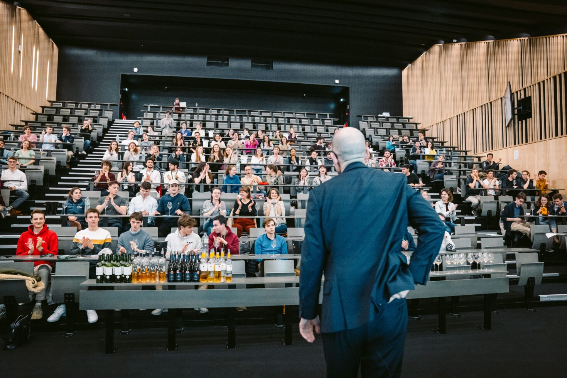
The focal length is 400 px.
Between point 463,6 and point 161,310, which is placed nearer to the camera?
point 161,310

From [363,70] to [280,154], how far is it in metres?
7.95

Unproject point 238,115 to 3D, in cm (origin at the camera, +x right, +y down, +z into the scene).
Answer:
(-152, -251, 1354)

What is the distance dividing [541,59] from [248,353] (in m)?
9.90

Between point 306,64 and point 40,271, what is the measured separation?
41.8ft

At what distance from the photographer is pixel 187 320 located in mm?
3699

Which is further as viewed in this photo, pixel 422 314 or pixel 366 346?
pixel 422 314

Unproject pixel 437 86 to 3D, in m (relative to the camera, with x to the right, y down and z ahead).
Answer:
(5.18, -3.45, 13.33)

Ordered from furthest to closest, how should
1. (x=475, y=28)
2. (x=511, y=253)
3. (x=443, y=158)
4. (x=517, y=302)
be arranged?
1. (x=475, y=28)
2. (x=443, y=158)
3. (x=511, y=253)
4. (x=517, y=302)

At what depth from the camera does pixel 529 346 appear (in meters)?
3.20

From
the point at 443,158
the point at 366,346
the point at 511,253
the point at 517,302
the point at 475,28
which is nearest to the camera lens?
the point at 366,346

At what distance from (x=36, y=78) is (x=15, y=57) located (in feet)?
4.65

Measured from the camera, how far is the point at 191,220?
13.5 feet

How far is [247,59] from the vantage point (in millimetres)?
14469

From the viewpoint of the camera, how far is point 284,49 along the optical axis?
13.6 metres

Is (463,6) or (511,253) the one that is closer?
(511,253)

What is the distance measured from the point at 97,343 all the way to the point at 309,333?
8.53 feet

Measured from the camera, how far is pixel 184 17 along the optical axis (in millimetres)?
11062

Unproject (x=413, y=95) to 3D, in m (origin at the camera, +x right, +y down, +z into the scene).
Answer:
(4.86, -3.48, 14.82)

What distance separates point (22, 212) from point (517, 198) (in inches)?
309

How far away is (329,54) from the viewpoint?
46.0 feet

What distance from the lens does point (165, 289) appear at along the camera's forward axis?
3.28 metres

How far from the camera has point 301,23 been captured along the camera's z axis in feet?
36.3
